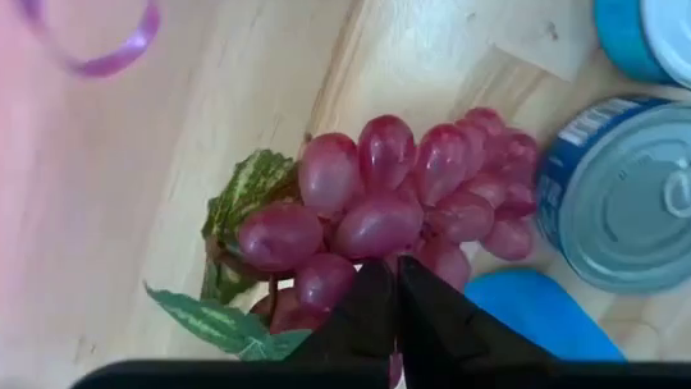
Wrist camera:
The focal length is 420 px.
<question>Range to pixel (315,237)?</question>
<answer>11.3 centimeters, roughly.</answer>
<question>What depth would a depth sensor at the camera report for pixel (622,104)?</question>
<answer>16.6 centimeters or so.</answer>
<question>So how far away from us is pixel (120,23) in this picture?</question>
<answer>Approximately 16.8 centimeters.</answer>
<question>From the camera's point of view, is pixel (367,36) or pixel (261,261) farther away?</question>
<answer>The farther one is pixel (367,36).</answer>
